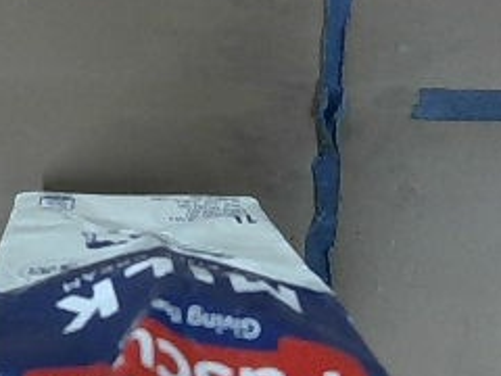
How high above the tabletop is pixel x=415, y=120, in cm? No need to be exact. It's 0cm up.
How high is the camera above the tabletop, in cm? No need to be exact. The camera is at 30cm.
